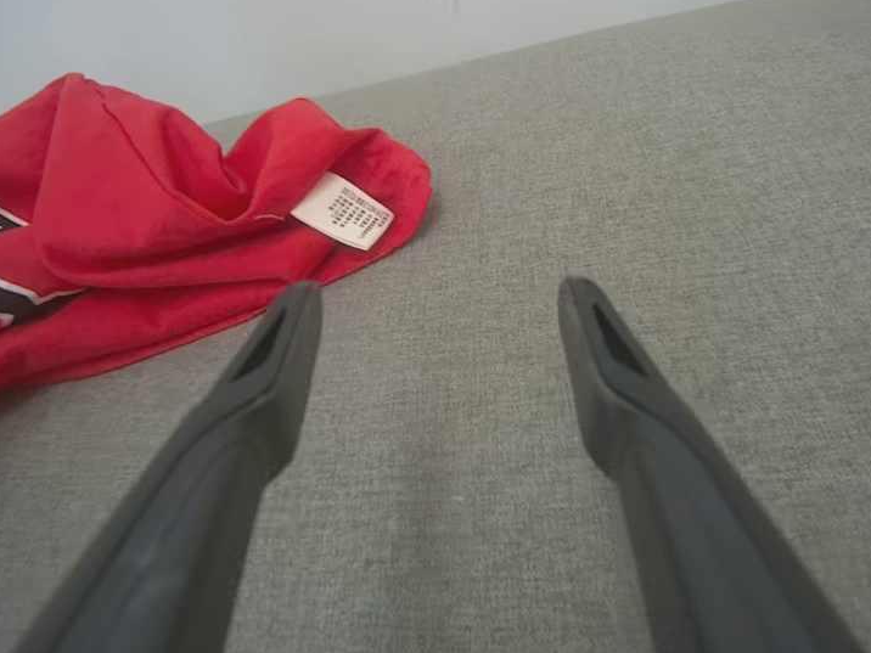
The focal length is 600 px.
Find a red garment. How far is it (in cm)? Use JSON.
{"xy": [79, 241], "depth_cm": 19.1}
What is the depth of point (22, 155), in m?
0.22
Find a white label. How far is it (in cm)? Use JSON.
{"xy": [340, 210], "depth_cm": 21.2}
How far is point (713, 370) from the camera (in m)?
0.15
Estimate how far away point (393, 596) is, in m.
0.13
